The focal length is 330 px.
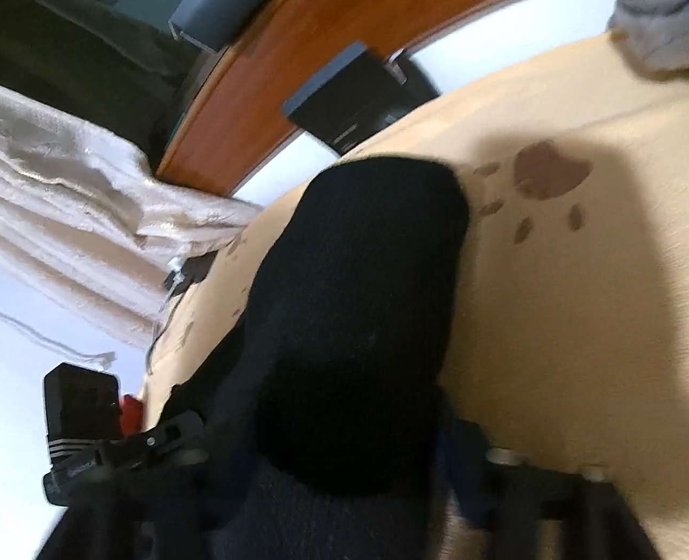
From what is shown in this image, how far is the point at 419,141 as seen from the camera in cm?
22.9

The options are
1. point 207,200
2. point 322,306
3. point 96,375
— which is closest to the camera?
point 322,306

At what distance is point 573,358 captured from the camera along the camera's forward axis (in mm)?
88

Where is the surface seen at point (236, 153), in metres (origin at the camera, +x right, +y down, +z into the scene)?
(-0.132, -0.157, 0.371)

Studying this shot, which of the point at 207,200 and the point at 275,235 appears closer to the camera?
the point at 275,235

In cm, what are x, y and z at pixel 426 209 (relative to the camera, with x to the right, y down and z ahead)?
(3.4, -3.0, 13.3)

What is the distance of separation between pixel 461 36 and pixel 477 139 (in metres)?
0.106

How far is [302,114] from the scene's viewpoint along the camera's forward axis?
265 mm

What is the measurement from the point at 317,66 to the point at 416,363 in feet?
0.874

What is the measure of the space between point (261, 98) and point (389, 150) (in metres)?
0.148

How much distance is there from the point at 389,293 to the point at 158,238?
1.461 feet

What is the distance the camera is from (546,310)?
0.343ft

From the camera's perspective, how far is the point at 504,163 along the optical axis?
0.512 feet

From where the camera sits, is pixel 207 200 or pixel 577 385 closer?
pixel 577 385

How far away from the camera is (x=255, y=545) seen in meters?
0.079

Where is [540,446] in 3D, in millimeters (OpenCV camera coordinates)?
(63, 52, 82)

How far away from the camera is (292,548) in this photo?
76mm

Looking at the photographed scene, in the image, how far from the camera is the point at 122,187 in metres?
0.427

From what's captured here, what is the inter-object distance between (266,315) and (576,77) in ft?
0.761

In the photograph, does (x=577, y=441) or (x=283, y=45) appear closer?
(x=577, y=441)

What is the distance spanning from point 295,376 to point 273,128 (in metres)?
0.297

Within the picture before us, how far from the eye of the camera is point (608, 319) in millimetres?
84

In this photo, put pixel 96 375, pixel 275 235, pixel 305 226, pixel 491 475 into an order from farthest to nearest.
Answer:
1. pixel 275 235
2. pixel 96 375
3. pixel 305 226
4. pixel 491 475
